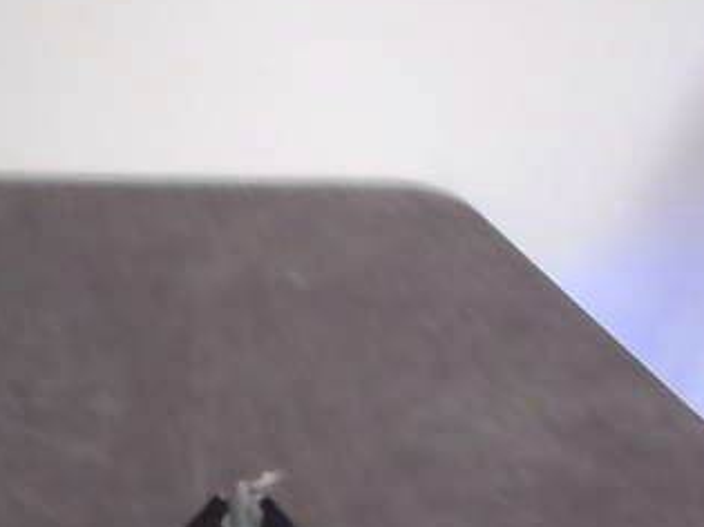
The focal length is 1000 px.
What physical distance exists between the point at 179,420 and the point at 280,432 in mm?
52

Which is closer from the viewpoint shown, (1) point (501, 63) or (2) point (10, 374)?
(2) point (10, 374)

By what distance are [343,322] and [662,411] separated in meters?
0.19

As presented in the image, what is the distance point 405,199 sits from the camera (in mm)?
848

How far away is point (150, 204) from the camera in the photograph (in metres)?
0.75

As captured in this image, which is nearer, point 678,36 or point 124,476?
point 124,476

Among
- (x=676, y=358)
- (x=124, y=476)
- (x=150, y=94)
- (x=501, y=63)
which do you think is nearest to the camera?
(x=124, y=476)

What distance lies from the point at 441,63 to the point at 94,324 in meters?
0.37

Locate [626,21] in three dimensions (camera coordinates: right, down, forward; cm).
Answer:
(21.6, -19.2, 84.2)

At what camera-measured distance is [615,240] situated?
0.94 metres

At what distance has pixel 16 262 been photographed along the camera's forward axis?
24.84 inches

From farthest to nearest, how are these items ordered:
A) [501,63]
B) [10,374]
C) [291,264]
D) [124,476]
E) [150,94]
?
[501,63] > [150,94] > [291,264] > [10,374] > [124,476]

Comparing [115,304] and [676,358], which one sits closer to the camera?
[115,304]

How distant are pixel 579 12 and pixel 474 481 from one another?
1.501ft

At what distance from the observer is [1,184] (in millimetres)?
739

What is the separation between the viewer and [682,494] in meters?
0.53

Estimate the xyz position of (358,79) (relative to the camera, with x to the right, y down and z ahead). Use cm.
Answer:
(0.4, -14.3, 79.4)

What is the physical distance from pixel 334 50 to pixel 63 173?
225mm

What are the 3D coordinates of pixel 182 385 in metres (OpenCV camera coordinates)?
(-0.091, 0.066, 0.535)

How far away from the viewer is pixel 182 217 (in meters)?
0.74

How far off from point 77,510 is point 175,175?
397mm

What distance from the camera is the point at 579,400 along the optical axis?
1.949 feet

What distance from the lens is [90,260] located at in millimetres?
649
